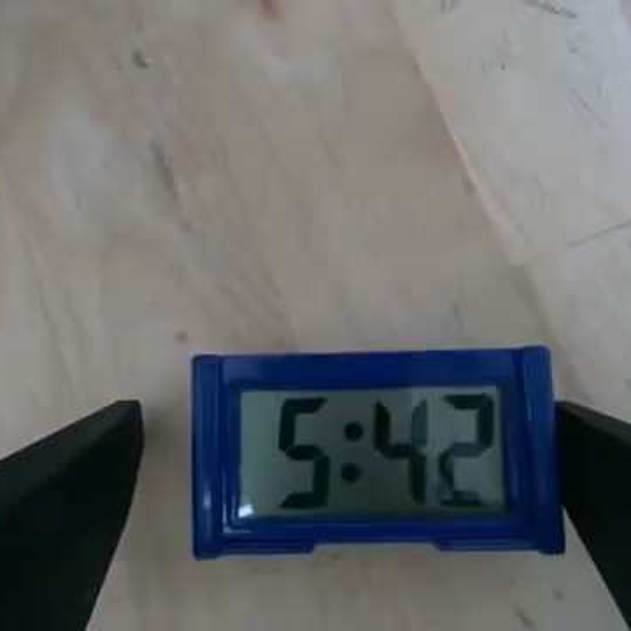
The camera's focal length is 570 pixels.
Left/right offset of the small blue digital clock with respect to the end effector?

right: 0.3 centimetres

